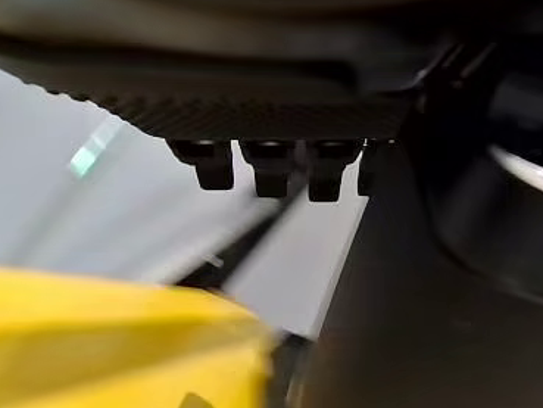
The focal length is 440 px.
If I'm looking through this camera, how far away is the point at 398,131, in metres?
0.073
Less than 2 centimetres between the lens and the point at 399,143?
No.
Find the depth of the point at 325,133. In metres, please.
0.078
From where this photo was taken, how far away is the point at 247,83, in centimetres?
6.3
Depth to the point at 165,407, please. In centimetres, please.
11.4
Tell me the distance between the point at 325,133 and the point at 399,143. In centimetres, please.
1.9
